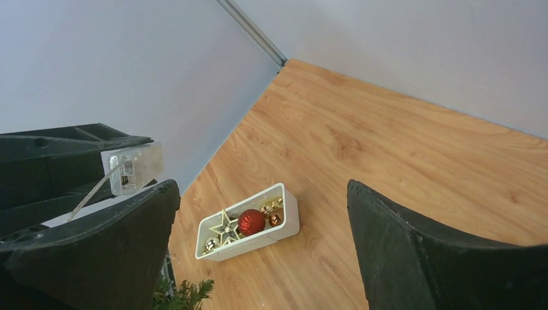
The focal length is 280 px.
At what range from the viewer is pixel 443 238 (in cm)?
7.1

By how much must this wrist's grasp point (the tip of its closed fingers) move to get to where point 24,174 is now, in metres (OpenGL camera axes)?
(-0.200, 0.000, -0.079)

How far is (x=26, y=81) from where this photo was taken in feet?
2.291

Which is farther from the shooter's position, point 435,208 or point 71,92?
point 71,92

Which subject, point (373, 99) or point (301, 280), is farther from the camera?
point (373, 99)

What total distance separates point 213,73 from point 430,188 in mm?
712

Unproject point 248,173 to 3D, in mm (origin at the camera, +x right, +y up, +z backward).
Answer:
(-62, -55, -761)

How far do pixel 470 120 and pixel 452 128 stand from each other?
28 mm

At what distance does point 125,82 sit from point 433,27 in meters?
0.775

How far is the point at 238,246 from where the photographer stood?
1.918ft

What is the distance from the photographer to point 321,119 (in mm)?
671

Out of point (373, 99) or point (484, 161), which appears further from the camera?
point (373, 99)

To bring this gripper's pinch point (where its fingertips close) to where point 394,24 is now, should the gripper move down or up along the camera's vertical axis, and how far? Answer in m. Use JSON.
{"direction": "up", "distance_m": 0.198}

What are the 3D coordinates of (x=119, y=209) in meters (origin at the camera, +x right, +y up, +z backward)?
(-0.056, -0.021, -0.101)

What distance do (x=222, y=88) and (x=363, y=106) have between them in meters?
0.505

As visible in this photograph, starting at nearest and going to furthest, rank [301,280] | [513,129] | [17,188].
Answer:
1. [17,188]
2. [513,129]
3. [301,280]

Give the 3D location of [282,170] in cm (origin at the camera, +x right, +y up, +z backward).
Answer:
(2.8, -4.1, -67.8)

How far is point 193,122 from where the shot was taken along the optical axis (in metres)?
0.940

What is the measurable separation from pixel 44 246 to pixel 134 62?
2.770 feet

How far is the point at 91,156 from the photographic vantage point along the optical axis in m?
0.269

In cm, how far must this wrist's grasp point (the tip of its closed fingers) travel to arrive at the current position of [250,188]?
58.4

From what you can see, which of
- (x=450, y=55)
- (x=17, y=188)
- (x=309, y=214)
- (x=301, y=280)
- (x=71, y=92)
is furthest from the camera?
(x=71, y=92)

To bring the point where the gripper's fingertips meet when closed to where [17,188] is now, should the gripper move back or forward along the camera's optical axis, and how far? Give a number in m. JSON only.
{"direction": "forward", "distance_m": 0.077}

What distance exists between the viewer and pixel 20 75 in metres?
0.688

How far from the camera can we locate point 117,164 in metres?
0.208

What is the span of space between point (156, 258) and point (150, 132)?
84.8cm

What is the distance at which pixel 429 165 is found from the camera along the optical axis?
0.450 meters
